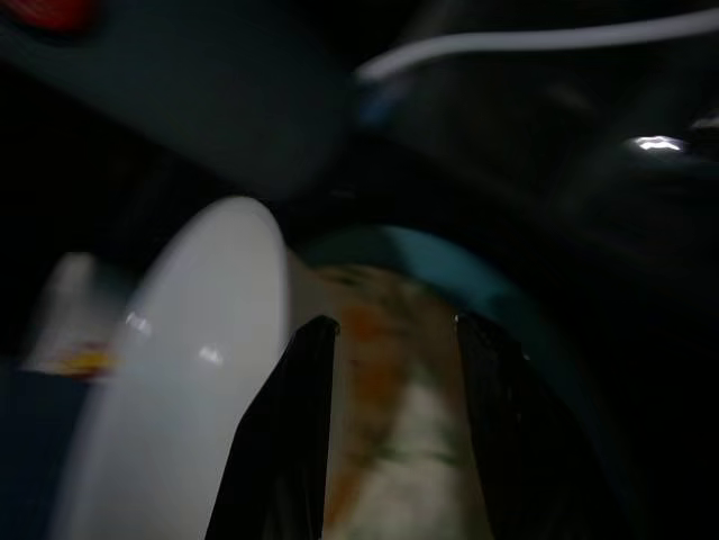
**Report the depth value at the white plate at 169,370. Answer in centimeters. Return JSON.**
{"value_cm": 21.2}

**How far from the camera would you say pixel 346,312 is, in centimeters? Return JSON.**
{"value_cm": 14.9}

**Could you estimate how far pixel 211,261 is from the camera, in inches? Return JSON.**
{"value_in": 7.9}

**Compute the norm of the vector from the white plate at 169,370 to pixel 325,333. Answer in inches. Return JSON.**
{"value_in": 5.8}

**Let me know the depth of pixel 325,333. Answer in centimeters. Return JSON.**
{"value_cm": 9.4}

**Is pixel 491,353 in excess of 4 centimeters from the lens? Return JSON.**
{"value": true}

